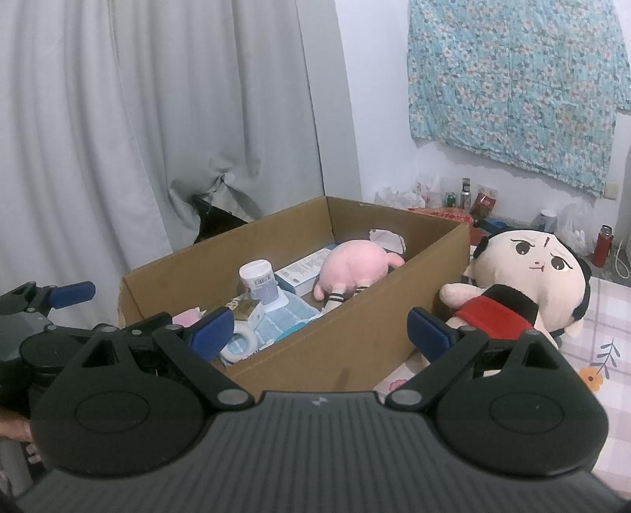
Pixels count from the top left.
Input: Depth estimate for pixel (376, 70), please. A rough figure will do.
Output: 121 cm
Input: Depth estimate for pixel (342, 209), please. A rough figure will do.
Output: 49 cm
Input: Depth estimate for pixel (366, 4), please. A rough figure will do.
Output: 107 cm
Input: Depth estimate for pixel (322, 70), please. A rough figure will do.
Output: 118 cm
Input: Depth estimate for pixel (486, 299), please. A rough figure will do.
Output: 24 cm
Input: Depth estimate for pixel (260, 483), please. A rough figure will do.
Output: 4 cm
